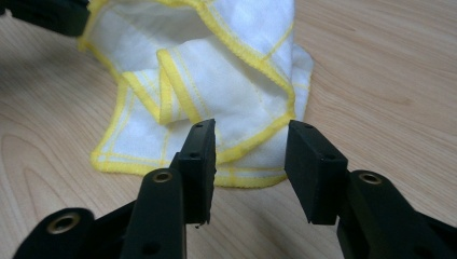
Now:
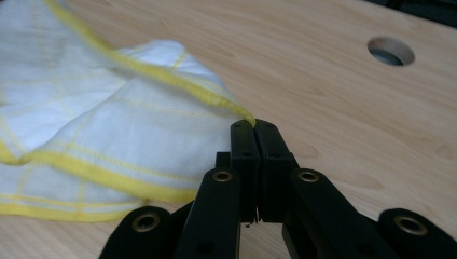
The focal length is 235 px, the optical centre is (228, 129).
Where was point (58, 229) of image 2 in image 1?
hidden
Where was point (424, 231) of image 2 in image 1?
on the gripper
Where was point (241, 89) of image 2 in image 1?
[370, 61]
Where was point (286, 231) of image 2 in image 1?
on the gripper
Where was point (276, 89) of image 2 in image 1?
[410, 65]
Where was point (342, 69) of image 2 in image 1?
out of view
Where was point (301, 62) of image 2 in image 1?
[435, 41]
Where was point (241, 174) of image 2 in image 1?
on the gripper
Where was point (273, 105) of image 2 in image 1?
[409, 80]
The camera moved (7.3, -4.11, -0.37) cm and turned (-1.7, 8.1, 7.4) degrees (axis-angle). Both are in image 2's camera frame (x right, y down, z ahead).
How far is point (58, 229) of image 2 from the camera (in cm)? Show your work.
Match in image 1: hidden, so can't triangulate
Depth ~ 15.2 cm
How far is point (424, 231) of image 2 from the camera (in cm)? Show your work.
Match in image 1: it moves with the camera, so can't triangulate
Depth ~ 5.3 cm
